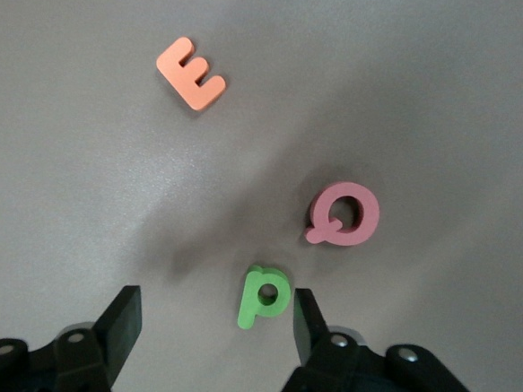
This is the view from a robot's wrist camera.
Question: you're the gripper. is the small green foam letter less than 1 centimeter from your fingertips?
(A) Yes
(B) No
Answer: B

